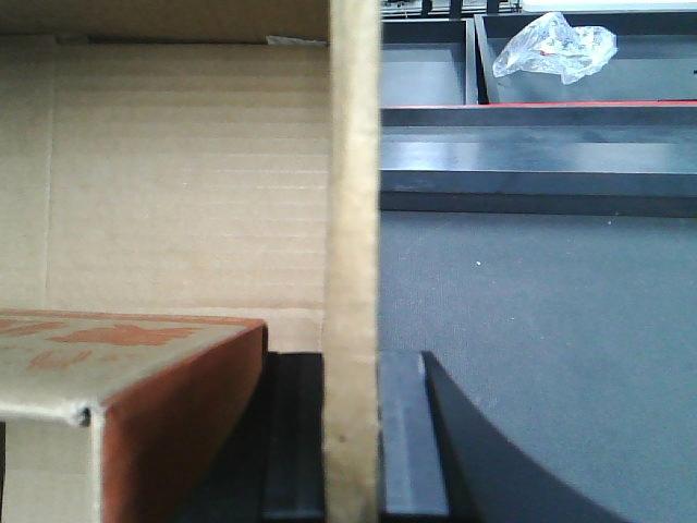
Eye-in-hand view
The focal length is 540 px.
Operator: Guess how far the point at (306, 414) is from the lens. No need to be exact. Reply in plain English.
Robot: The distance between the camera and the point at (306, 414) comes out to 0.09 m.
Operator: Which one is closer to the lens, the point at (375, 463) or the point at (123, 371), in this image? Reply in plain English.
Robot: Comparing the point at (375, 463) and the point at (123, 371), the smaller distance from the camera belongs to the point at (375, 463).
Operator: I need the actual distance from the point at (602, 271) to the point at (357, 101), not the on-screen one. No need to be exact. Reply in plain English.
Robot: Between the point at (602, 271) and the point at (357, 101), the distance is 0.68 m.
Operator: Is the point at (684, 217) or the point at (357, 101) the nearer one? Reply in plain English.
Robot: Between the point at (684, 217) and the point at (357, 101), the one that comes first in depth is the point at (357, 101).
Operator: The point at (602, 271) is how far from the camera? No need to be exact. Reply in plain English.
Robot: The picture puts the point at (602, 271) at a depth of 0.67 m.
